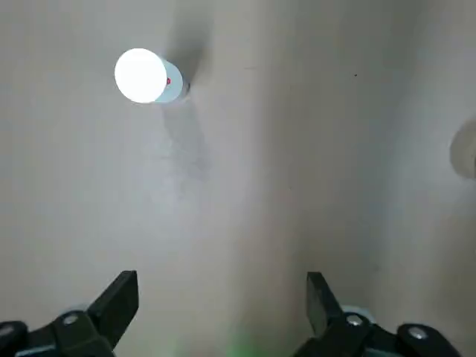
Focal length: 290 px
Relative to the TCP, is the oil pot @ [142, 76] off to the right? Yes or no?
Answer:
no
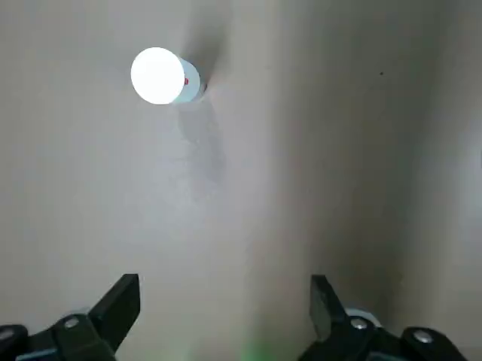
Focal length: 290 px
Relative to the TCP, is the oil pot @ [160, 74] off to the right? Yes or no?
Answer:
no
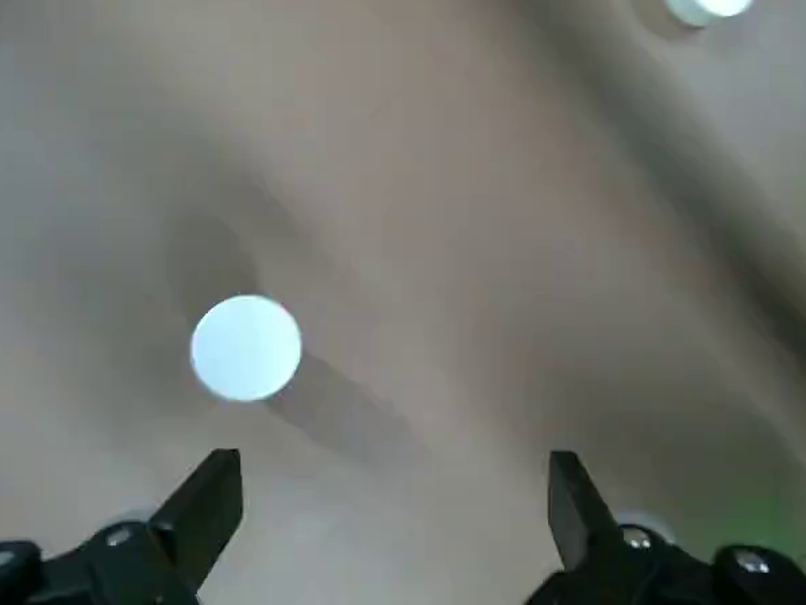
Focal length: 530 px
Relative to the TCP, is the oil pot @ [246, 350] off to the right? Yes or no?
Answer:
no
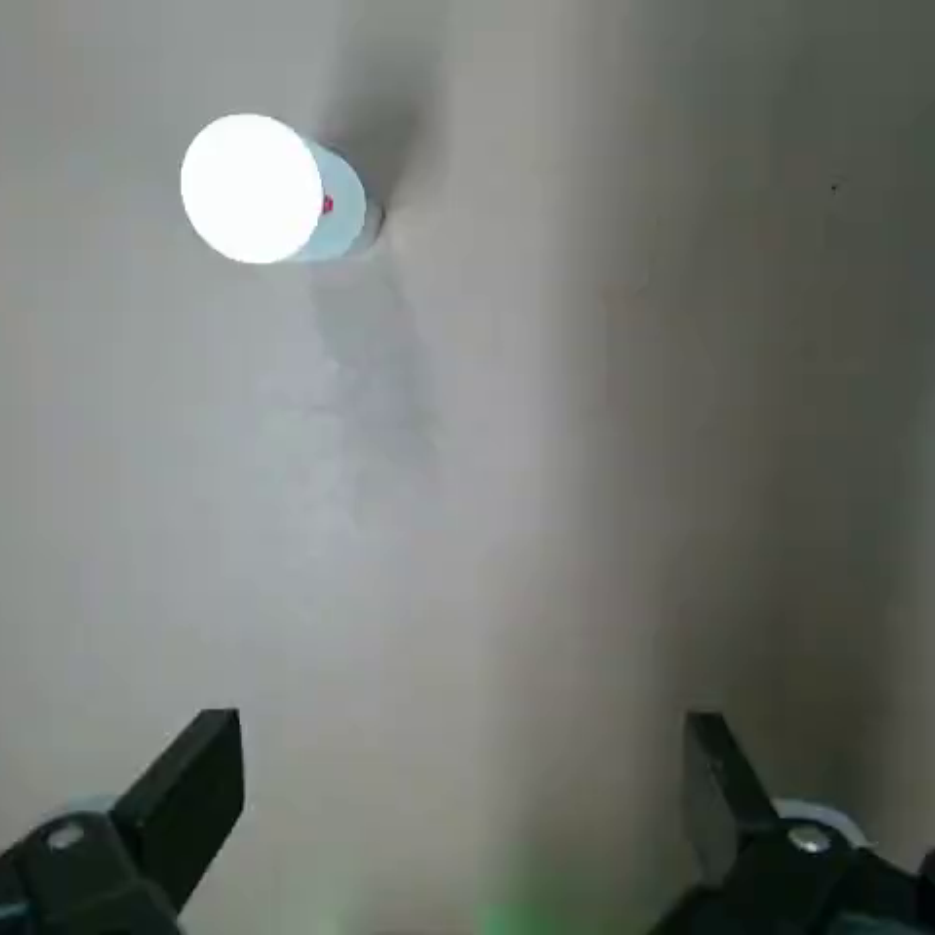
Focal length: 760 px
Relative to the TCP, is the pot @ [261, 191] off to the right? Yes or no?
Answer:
no
